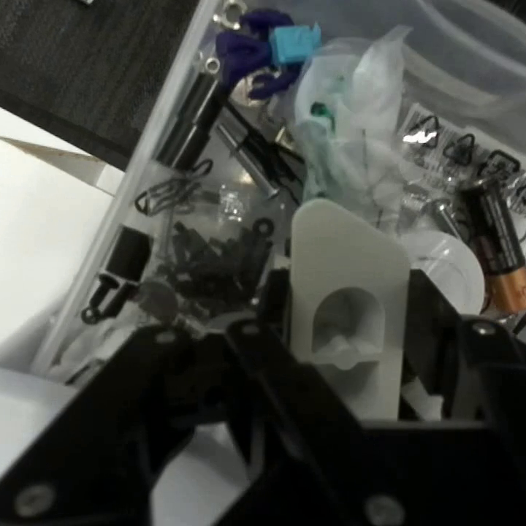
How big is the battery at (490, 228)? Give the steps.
Real size ≈ 4.9 cm
Endpoints: (475, 181), (517, 312)
Size in pixels = √((517 − 475)² + (312 − 181)²) = 138 px
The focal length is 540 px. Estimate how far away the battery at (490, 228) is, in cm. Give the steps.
Distance = focal length × real size / size in pixels = 540 × 4.9 / 138 = 19.2 cm
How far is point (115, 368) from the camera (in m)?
0.108
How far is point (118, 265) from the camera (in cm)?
17.1
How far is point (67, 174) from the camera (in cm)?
28.8
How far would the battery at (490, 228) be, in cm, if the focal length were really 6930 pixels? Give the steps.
Distance = focal length × real size / size in pixels = 6930 × 4.9 / 138 = 246.1 cm
